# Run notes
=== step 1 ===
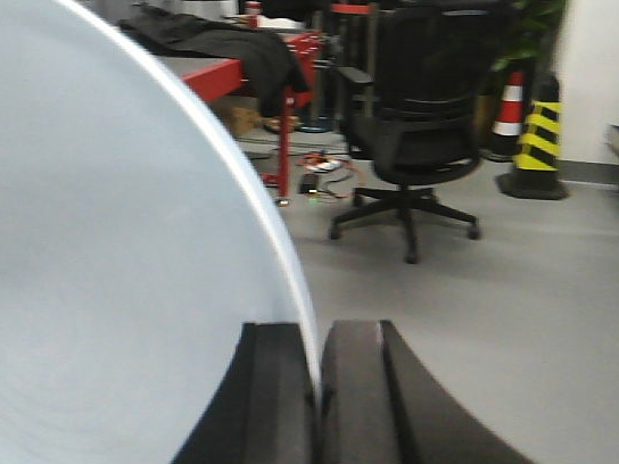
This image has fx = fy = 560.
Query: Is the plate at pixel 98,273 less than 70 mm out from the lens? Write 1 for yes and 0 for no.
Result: 0
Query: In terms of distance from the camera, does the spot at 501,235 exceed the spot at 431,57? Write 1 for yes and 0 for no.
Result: 1
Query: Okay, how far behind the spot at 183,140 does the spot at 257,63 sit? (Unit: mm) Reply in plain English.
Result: 1962 mm behind.
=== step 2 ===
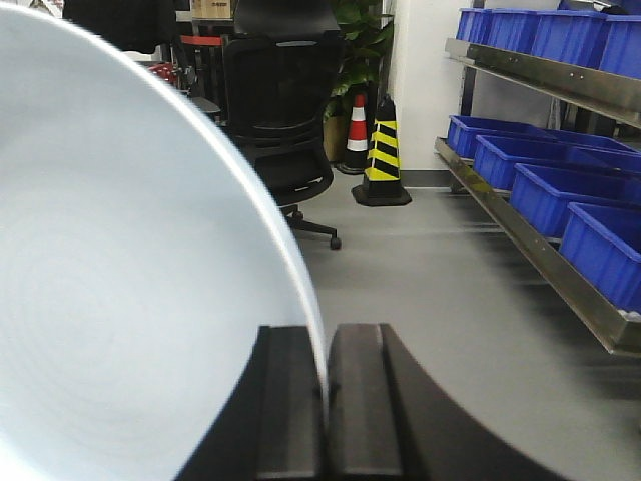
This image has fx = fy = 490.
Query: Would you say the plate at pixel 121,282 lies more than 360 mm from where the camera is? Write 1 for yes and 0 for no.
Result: 0
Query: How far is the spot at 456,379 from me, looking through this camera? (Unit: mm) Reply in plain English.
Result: Depth: 1566 mm.
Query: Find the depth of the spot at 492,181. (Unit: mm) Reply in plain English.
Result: Estimated at 2149 mm.
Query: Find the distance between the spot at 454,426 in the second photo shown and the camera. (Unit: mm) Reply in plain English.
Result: 76 mm.
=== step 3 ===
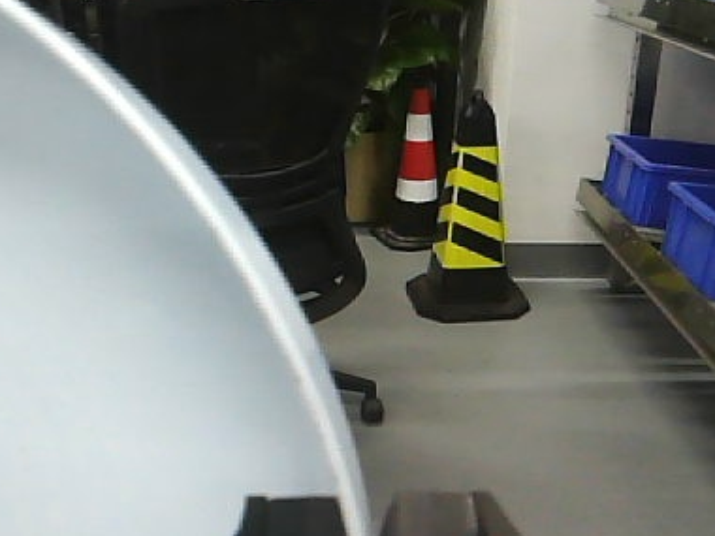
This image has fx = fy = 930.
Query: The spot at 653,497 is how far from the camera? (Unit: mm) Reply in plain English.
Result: Looks like 1838 mm.
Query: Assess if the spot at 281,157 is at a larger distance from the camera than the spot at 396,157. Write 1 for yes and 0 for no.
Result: 0
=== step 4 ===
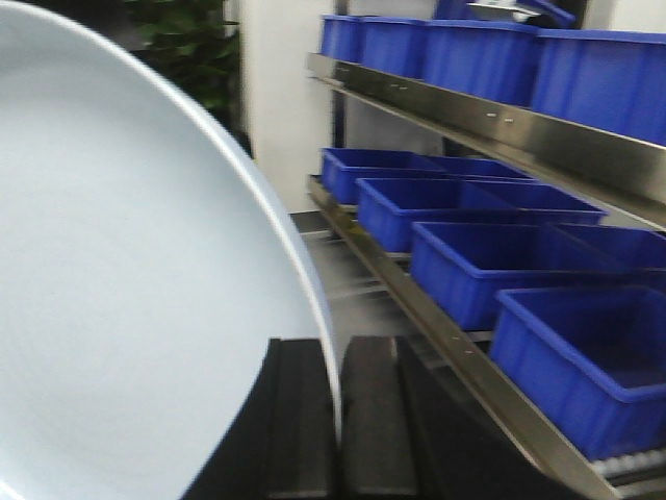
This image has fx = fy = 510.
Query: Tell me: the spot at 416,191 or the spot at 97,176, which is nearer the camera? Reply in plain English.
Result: The spot at 97,176 is the nearer one.
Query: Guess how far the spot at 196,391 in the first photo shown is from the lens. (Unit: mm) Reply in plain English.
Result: 141 mm from the camera.
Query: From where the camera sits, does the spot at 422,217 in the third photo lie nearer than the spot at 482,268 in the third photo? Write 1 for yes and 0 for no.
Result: 0
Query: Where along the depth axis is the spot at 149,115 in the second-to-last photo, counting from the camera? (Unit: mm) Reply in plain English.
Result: Close to 123 mm.
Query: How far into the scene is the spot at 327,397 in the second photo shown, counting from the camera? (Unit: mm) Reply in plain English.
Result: Looks like 90 mm.
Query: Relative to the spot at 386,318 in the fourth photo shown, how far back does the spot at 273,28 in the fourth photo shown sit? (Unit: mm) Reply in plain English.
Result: Roughly 400 mm.
